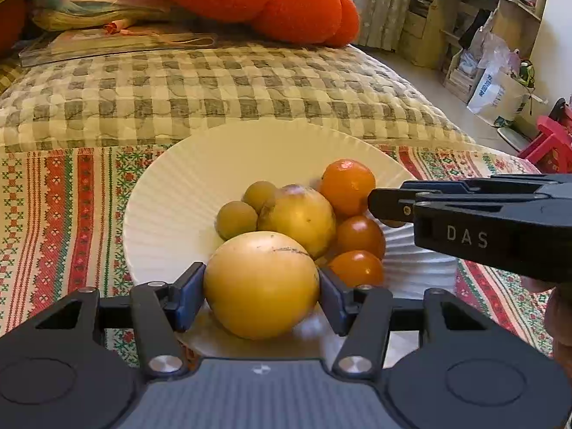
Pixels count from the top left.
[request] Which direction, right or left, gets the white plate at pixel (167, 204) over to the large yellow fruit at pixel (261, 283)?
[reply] right
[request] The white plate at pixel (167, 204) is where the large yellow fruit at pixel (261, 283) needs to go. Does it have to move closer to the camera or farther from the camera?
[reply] farther
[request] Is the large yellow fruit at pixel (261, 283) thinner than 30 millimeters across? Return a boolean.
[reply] False
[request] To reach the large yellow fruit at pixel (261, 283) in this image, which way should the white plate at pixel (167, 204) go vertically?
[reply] down
